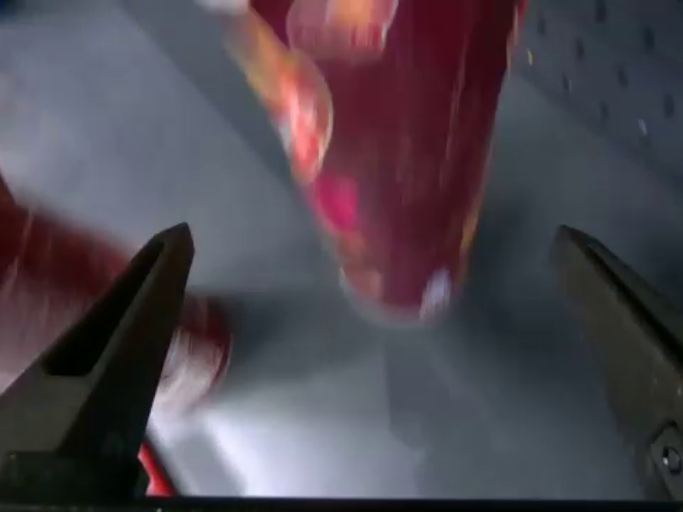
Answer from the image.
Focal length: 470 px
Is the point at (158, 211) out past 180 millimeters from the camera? Yes.
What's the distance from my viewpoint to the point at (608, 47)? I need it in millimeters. 235 millimeters from the camera.
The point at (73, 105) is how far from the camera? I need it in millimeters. That's 318 millimeters.
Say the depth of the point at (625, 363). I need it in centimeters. Roughly 9.1 centimeters.
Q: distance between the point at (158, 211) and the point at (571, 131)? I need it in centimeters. They're about 24.0 centimeters apart.
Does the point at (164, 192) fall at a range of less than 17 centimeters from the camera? No.
